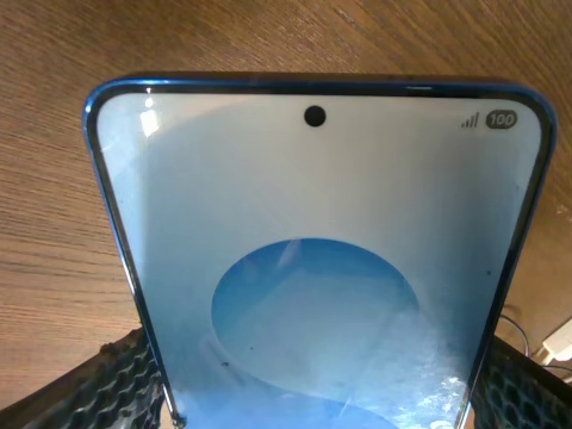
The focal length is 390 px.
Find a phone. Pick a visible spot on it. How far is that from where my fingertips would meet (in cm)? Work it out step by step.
Where the fingertips would meet: pixel (320, 352), depth ≈ 9.5 cm
Phone: pixel (319, 198), depth ≈ 6.8 cm
Ahead = object depth - fingertip depth = 6.8 - 9.5 = -2.7 cm
Right of the fingertips ≈ 0.0 cm
Down from the fingertips ≈ -3.7 cm
Straight-line distance = √(ahead² + right² + down²) = √((-2.7)² + 0.0² + (-3.7)²) = 4.6 cm
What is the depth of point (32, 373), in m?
0.207
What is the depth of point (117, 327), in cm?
21.0
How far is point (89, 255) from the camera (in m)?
0.176
